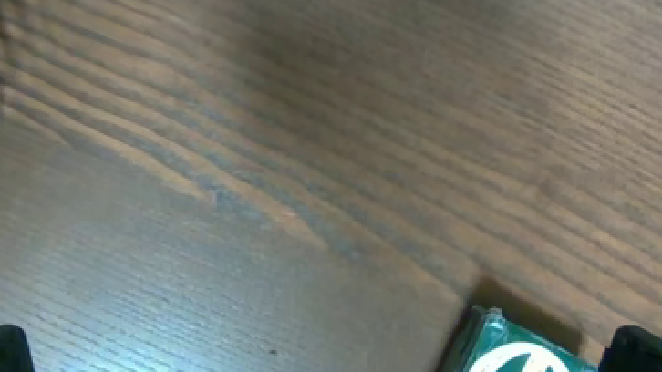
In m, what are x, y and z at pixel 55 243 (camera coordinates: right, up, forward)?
(-0.131, -0.027, 0.280)

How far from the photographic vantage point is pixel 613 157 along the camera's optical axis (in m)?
0.320

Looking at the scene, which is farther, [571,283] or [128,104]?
[571,283]

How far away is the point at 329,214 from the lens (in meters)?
0.298

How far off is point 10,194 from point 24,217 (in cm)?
1.4

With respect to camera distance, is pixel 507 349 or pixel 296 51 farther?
pixel 296 51

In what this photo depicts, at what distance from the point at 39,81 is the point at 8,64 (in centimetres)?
1.7

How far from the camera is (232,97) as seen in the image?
296 millimetres

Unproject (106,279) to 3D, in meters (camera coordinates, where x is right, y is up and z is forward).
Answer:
(-0.107, -0.045, 0.281)

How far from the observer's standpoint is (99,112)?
0.288 meters

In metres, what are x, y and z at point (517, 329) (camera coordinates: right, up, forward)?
(0.086, -0.066, 0.281)

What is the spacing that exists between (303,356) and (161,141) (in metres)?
0.126

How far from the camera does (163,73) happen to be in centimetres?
29.3

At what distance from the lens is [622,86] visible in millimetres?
324

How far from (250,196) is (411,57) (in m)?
0.111

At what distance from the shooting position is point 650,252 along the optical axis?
1.042 feet

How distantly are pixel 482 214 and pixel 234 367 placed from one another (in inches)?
5.70

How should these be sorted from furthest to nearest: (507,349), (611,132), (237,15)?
(611,132)
(237,15)
(507,349)

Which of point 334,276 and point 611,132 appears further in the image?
point 611,132

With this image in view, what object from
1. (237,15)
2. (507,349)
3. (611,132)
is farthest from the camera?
(611,132)

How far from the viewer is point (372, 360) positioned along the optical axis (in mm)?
294

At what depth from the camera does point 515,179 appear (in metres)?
0.312

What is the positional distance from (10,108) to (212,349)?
153 mm
